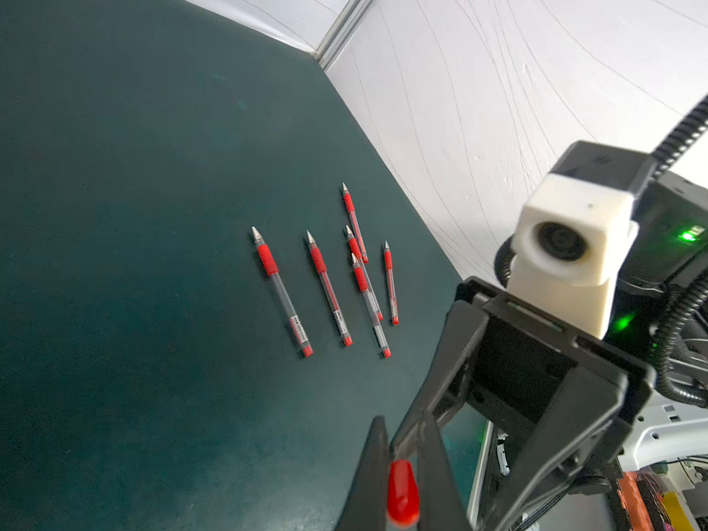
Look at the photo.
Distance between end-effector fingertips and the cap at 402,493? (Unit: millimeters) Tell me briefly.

The gap between the jaw tips and the cap at 402,493 is about 16mm.

